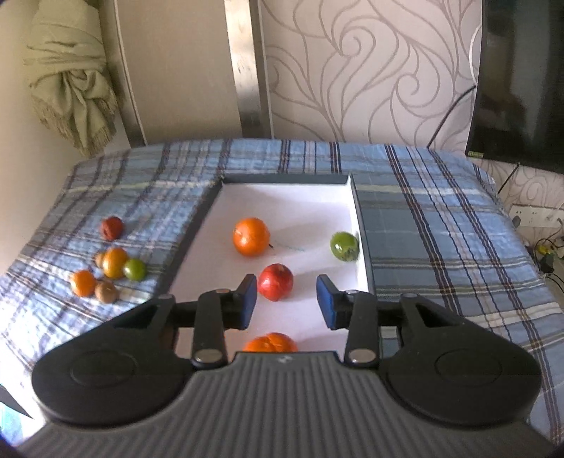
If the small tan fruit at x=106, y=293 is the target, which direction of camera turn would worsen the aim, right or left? right
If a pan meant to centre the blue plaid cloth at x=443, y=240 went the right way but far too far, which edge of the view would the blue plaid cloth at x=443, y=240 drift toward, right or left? left
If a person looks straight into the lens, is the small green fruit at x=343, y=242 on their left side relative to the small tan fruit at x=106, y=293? yes
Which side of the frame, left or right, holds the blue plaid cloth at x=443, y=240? right
